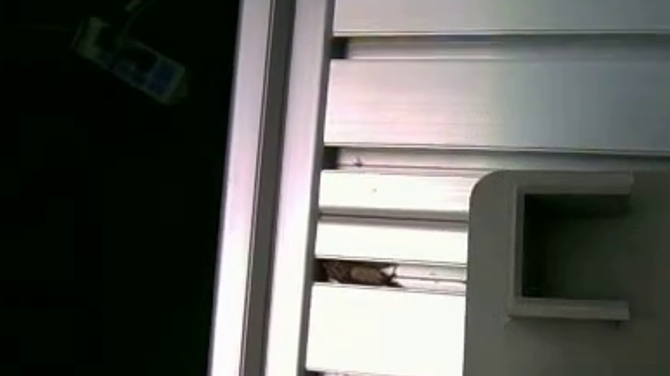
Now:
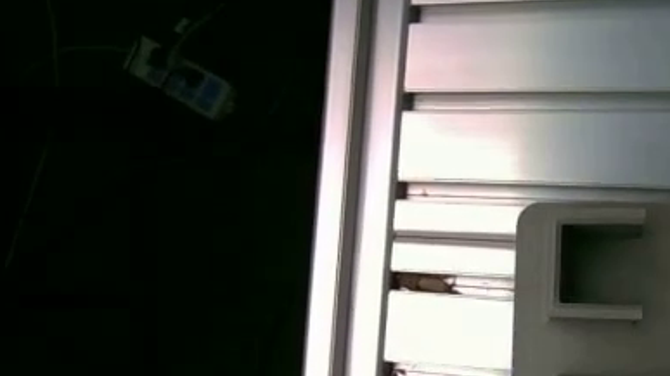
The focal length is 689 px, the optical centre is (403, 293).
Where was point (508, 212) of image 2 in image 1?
[461, 185]
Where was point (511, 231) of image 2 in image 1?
[464, 208]
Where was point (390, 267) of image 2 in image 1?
[314, 253]
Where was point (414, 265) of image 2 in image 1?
[344, 251]
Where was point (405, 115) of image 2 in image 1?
[335, 64]
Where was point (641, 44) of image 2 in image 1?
out of view
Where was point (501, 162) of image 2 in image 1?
[453, 122]
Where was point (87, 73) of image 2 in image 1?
[31, 53]
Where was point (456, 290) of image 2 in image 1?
[396, 282]
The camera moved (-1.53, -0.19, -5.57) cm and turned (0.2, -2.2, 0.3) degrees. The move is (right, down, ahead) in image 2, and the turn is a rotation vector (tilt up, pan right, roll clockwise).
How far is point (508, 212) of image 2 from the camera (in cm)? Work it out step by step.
In image 1: (461, 185)
Lens distortion: small
With the camera's turn undone = (461, 185) rotated by (-0.2, 2.2, -0.3) degrees = (487, 187)
Disparity in y = 187 − 212 = -25 px
Pixels from centre = 187 − 293 = -106 px
Depth = (focal length × move down − pixels from centre × move ahead) / disparity = (689 × (-0.19) − (-106) × (-5.57)) / (-25) = (-130.91 − 590.42) / (-25) = -721.33 / (-25) = 28.9 cm
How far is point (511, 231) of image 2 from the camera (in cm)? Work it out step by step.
In image 1: (464, 208)
Lens distortion: small
With the camera's turn undone = (464, 208) rotated by (-0.2, 2.2, -0.3) degrees = (490, 210)
Disparity in x = 490 − 511 = -21 px
Pixels from centre = 490 − 403 = 87 px
Depth = (focal length × move right − pixels from centre × move ahead) / disparity = (689 × (-1.53) − 87 × (-5.57)) / (-21) = (-1054.17 − (-484.59)) / (-21) = -569.58 / (-21) = 27.1 cm
